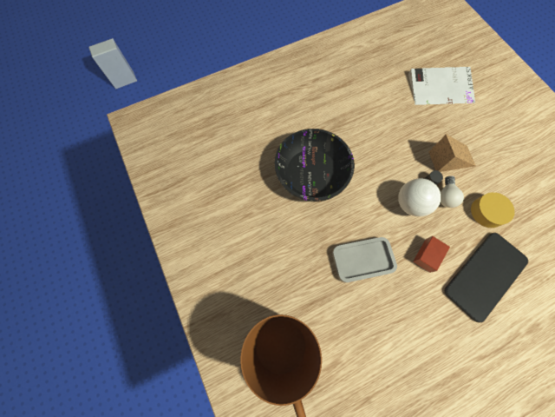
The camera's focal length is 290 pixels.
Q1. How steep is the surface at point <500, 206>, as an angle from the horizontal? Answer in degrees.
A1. 0 degrees

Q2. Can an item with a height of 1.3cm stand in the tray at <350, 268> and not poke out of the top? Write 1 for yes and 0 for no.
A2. 0

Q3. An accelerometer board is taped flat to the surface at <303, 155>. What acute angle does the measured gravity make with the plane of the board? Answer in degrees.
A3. 89 degrees

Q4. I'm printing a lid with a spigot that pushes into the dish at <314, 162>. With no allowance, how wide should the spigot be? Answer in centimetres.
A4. 13.4cm

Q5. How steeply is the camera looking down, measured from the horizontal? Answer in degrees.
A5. 71 degrees

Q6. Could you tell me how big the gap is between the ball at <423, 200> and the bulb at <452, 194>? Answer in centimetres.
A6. 1.5cm

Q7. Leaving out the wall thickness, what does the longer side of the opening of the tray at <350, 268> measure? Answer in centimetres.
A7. 8.8cm

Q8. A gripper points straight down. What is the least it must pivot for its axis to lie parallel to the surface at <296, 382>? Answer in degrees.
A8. 4 degrees

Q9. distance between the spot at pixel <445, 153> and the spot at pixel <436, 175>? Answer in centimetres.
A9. 4.1cm

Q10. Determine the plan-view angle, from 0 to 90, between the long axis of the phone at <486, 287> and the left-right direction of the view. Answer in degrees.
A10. 44 degrees

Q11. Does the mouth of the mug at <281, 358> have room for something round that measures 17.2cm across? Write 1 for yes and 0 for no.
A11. 0

